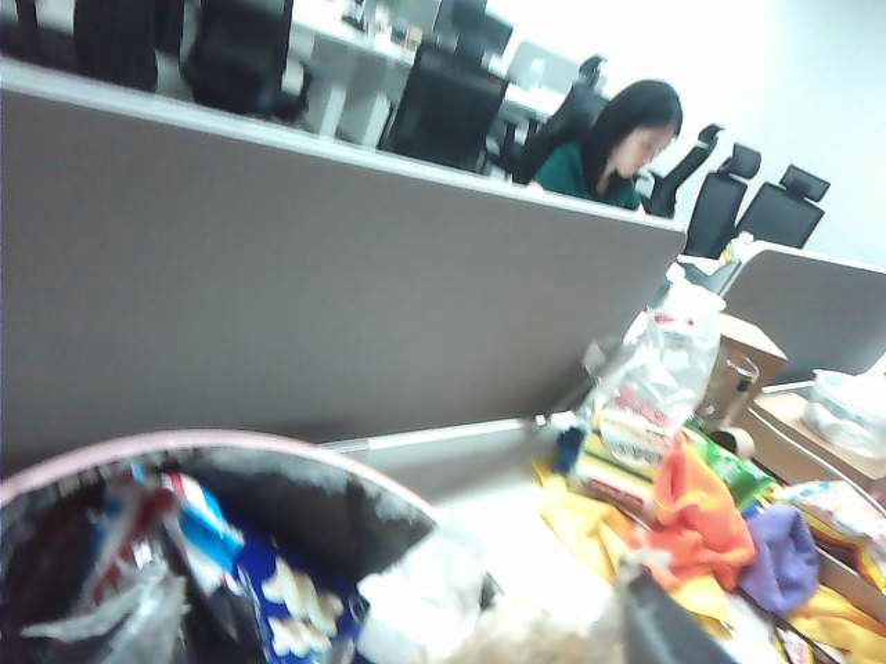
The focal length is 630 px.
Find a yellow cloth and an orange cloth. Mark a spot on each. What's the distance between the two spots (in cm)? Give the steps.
Yellow cloth: at (825, 619), depth ≈ 76.2 cm
Orange cloth: at (702, 529), depth ≈ 75.6 cm
Difference across the image ≈ 18.9 cm
Depth difference = 76.2 - 75.6 = 0.6 cm
Distance = √(difference across the image² + depth difference²) = √(18.9² + 0.6²) = 18.9 cm
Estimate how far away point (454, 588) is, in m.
0.292
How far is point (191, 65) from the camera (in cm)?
282.3
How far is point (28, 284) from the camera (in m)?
0.406
